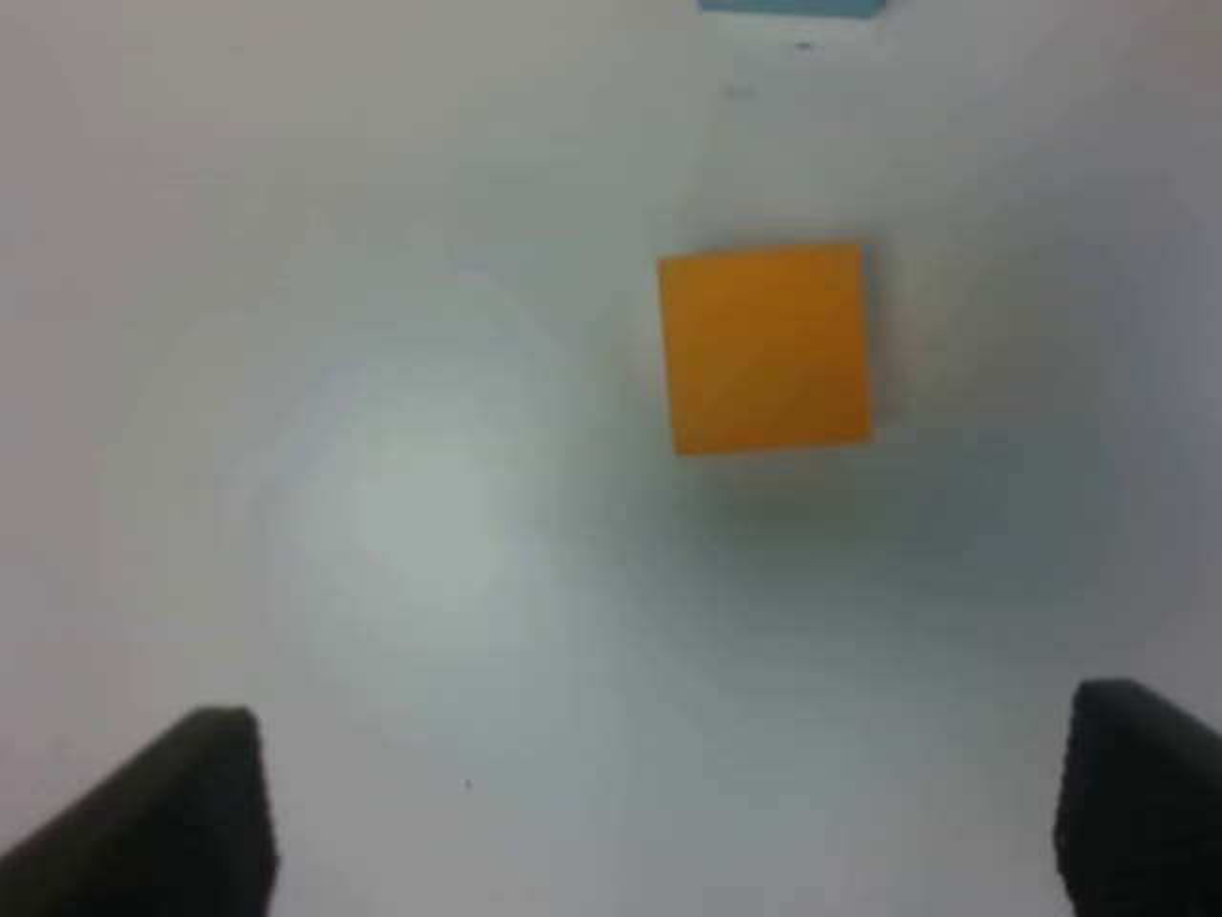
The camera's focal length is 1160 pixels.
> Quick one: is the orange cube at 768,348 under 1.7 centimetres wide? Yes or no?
no
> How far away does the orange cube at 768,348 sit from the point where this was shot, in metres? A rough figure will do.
0.24
